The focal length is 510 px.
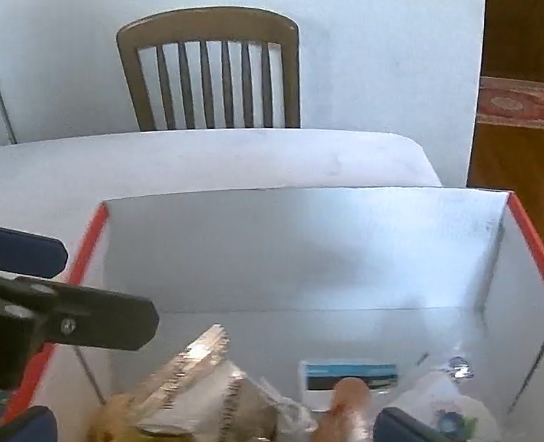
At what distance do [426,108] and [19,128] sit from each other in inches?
45.24

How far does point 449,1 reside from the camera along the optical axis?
113.8 centimetres

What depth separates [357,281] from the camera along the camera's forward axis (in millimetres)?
377

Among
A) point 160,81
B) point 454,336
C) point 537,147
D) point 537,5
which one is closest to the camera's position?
point 454,336

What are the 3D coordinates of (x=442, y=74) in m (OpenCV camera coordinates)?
(0.439, -0.384, 1.250)

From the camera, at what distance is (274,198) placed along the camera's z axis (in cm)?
34.2

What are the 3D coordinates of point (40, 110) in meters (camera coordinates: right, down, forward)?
(-0.651, -0.334, 1.365)

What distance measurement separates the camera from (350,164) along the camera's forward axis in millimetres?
579

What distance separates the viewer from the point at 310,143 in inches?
24.59

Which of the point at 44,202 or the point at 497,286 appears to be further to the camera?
the point at 44,202

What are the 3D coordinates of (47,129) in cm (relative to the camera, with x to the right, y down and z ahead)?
(-64.3, -28.2, 139.9)

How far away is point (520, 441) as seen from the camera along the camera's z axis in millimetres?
275

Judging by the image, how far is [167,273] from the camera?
378 mm

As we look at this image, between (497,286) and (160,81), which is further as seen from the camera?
(160,81)

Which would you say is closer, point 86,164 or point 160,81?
point 86,164

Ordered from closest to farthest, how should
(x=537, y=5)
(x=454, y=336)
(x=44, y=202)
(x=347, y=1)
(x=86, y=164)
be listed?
(x=454, y=336) → (x=44, y=202) → (x=86, y=164) → (x=347, y=1) → (x=537, y=5)

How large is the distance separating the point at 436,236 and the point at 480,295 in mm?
71

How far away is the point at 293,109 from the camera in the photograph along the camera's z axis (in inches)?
47.44

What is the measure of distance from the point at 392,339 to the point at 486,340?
0.243 ft

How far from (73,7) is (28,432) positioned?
131.8 centimetres

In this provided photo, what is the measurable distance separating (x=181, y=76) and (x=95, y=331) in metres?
1.210

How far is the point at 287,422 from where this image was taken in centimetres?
29.0

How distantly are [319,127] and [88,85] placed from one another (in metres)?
0.628
